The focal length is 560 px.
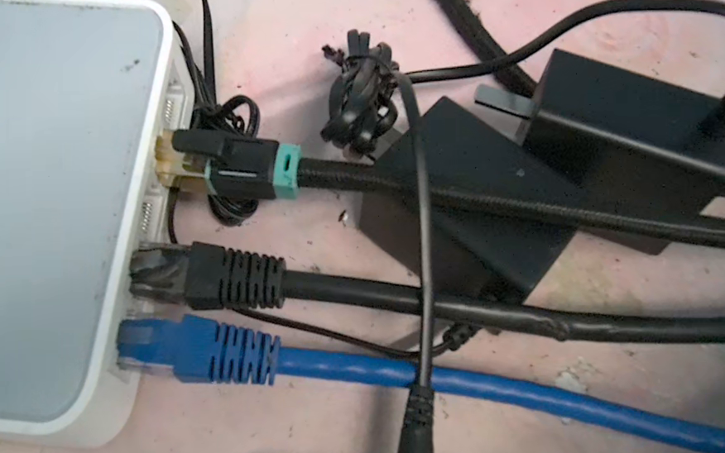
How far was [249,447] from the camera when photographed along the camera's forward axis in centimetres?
12.5

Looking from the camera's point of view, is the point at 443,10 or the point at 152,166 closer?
the point at 152,166

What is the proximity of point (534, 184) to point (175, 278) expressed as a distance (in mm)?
90

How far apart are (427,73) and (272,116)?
0.05m

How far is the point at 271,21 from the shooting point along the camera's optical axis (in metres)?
0.21

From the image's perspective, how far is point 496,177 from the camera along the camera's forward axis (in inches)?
5.68

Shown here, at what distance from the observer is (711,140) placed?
14.7 centimetres

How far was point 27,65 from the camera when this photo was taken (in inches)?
5.38

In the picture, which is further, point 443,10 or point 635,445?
point 443,10

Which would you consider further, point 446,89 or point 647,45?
point 647,45

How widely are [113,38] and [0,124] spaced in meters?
0.03

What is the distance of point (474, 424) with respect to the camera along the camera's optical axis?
135 millimetres

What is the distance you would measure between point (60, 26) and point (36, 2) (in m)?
0.01

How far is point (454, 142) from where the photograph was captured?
0.15m

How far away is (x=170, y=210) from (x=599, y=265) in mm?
121

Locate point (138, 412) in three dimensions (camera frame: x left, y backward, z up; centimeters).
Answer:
(5.5, -12.7, -4.2)

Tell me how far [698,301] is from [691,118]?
48 mm

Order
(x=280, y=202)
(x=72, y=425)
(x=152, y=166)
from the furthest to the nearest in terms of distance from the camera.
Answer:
(x=280, y=202) > (x=152, y=166) > (x=72, y=425)

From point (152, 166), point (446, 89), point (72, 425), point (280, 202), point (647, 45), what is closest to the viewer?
point (72, 425)

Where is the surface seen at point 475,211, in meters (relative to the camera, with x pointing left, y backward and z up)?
(-0.027, -0.138, 0.002)

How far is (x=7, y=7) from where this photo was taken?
144 millimetres

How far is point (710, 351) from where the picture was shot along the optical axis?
0.15 metres

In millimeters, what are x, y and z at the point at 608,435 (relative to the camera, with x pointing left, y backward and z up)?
(-61, -138, -50)
